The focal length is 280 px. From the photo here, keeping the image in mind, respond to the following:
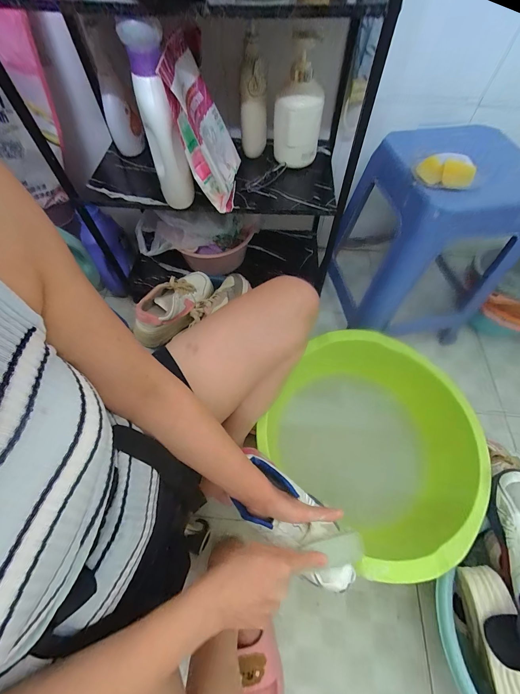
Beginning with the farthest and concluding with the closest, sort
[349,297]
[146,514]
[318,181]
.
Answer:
1. [349,297]
2. [318,181]
3. [146,514]

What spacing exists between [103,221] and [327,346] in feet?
2.27

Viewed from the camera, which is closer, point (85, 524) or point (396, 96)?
point (85, 524)

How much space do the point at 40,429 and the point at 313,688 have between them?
689 millimetres

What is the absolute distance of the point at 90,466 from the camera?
251 millimetres

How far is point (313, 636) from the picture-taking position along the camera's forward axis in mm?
541

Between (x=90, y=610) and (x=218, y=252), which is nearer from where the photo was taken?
(x=90, y=610)

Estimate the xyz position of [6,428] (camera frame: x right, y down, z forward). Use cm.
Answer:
(-14.7, 4.7, 16.5)

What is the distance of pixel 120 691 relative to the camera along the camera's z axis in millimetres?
239

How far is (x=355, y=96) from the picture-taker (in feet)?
2.03

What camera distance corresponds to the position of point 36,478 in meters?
0.18

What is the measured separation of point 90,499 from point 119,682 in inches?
5.96

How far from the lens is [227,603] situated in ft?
1.01

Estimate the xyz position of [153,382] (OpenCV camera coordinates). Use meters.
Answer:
(-0.128, 0.043, 0.342)

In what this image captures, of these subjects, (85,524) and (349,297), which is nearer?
(85,524)

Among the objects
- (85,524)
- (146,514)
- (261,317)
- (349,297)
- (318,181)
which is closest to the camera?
(85,524)

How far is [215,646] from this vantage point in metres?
0.41

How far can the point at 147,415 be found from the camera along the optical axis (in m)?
0.34

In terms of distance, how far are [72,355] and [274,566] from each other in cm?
32.5

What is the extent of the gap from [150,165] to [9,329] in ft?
2.13

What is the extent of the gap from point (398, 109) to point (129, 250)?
76.9 cm

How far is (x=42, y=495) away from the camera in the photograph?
0.19 metres

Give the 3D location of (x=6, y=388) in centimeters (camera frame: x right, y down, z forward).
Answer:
(-14.7, 2.4, 16.5)
